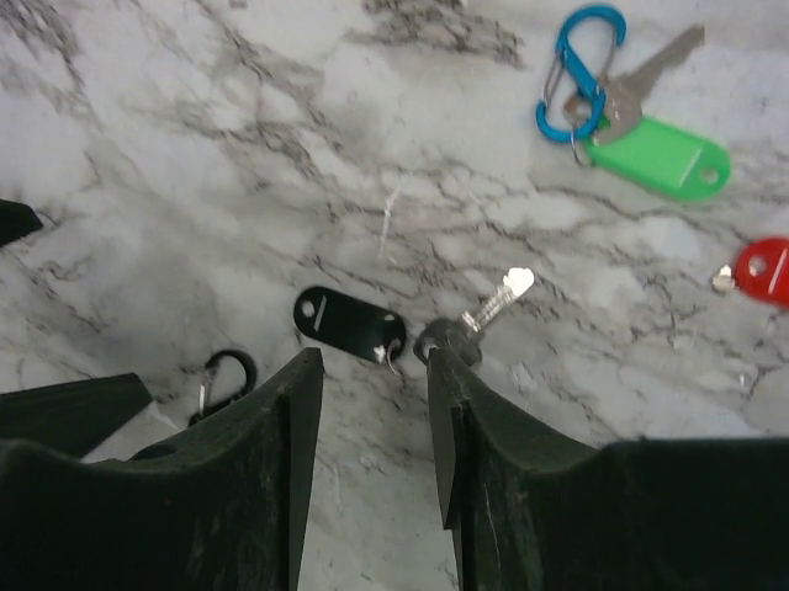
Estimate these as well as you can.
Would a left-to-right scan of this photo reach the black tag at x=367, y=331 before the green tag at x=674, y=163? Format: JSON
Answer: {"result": "yes"}
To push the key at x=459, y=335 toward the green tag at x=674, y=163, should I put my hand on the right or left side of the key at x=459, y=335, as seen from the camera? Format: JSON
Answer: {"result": "left"}
